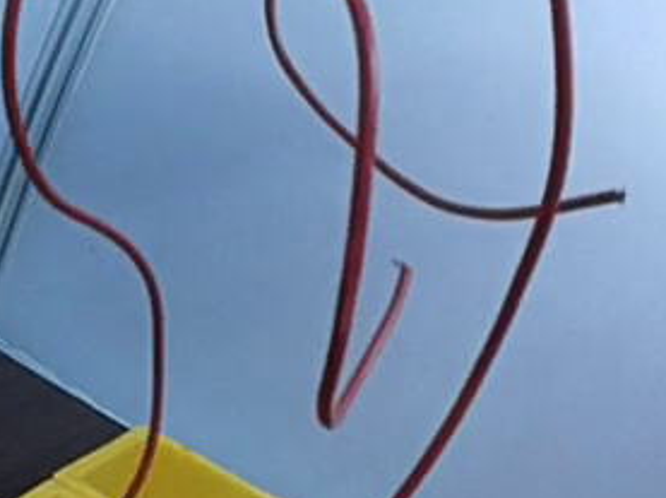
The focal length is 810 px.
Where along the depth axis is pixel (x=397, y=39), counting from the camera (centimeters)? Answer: 68.0 cm
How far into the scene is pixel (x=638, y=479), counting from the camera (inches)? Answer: 25.4 in
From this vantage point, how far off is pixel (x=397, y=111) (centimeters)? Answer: 68.1 cm
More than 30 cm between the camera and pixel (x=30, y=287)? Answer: yes
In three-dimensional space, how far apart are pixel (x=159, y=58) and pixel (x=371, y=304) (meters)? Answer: 0.297 m
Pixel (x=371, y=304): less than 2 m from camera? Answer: yes
